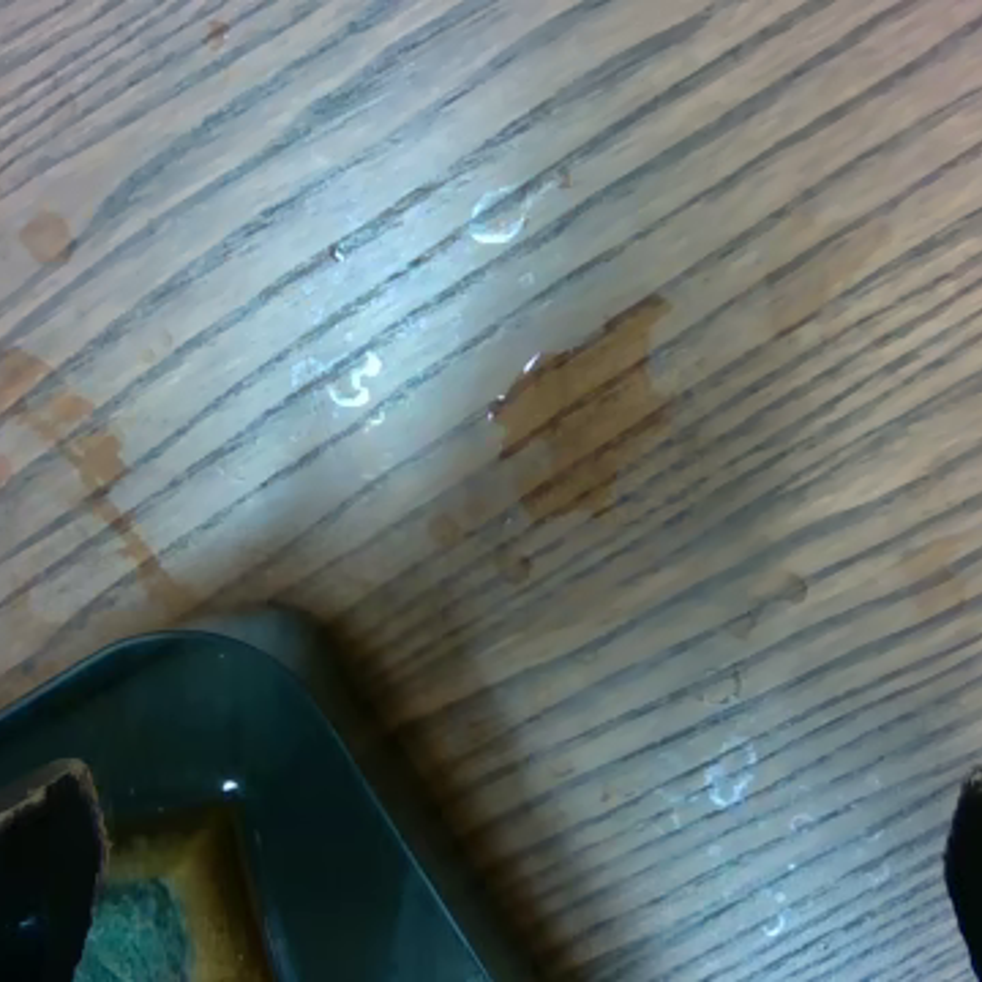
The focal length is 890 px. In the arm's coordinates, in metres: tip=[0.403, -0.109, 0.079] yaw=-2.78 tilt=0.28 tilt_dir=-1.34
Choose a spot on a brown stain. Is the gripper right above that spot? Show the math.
Brown stain: at (587, 391)
Spot straight below the gripper: (507, 598)
Offset right in the picture ≈ 0.015 m
Offset up in the picture ≈ 0.042 m
Picture right, in the arm's axes = (cos(yaw), sin(yaw)) = (cos(-2.78), sin(-2.78)) = (-0.935, -0.354)
Picture up, in the arm's axes = (-sin(yaw), cos(yaw)) = (0.354, -0.935)
Move = offset right · picture right + offset up · picture up = 0.015 · (-0.935, -0.354) + 0.042 · (0.354, -0.935) = (0.001, -0.045) m
New position = tip + move = (0.403, -0.109) + (0.001, -0.045) = (0.404, -0.154) m
Length of the move = √(0.001² + (-0.045)²) = 0.045 m
Lined up (within 0.02 m)? 0.045 ≥ 0.02, so no
